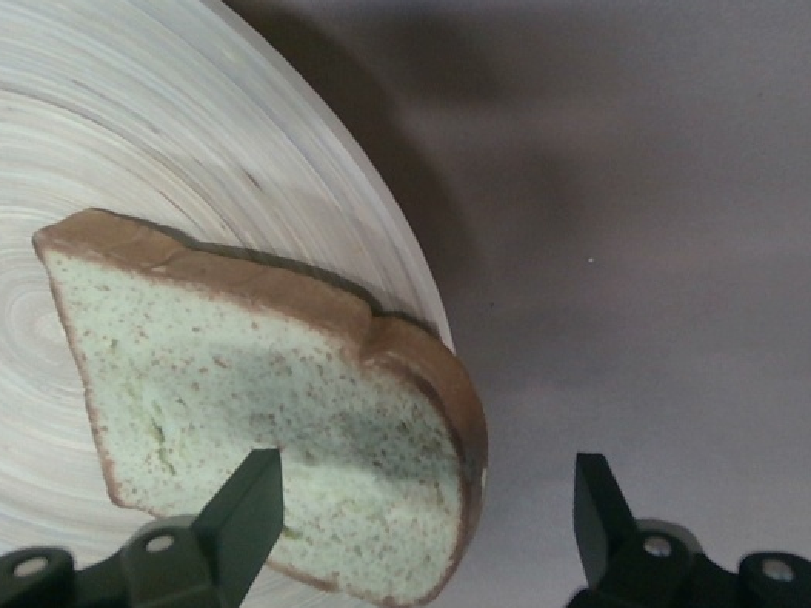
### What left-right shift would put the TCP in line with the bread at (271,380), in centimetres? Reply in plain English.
In the left-right direction, the bread at (271,380) is displaced from the claw by 5 centimetres left.

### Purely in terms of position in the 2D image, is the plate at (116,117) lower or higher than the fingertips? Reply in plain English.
The plate at (116,117) is higher in the 2D image.

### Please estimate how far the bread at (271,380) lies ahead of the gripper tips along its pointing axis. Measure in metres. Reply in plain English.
For the fingertips to be even with the bread at (271,380), the arm must advance 0.01 metres.

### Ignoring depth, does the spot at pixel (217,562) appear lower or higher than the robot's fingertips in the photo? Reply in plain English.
In the photo, the spot at pixel (217,562) appears lower than the robot's fingertips.

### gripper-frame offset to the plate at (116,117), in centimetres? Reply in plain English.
Measured from the fingertips in gripper coordinates, the plate at (116,117) lies 9 centimetres left, 10 centimetres up and 2 centimetres forward.

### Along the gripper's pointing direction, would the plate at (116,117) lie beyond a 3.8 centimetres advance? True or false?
false

